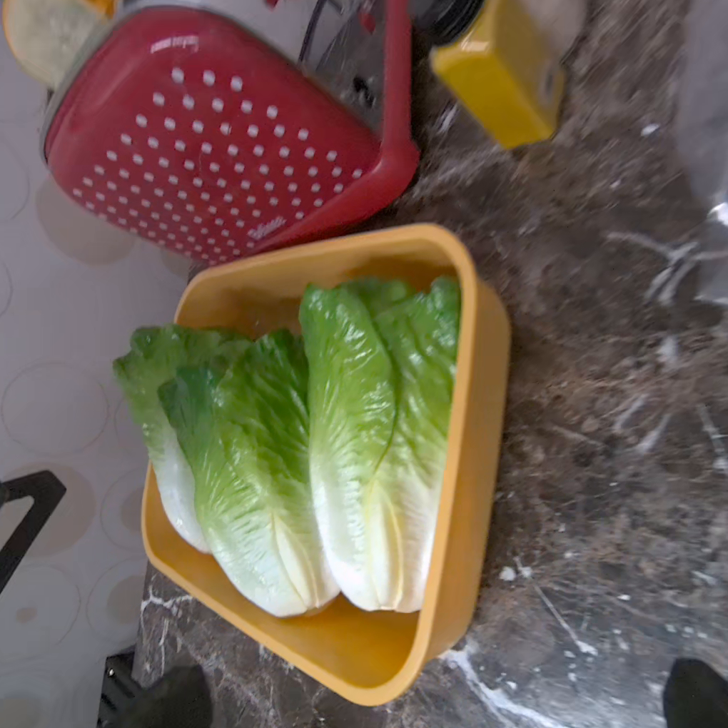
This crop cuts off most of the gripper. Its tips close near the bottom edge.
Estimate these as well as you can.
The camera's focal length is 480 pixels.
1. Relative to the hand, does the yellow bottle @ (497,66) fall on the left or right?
Right.
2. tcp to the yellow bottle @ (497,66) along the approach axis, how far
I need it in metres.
0.244 metres.
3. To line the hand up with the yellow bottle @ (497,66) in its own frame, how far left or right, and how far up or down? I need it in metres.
Right 0.030 metres, then up 0.130 metres.
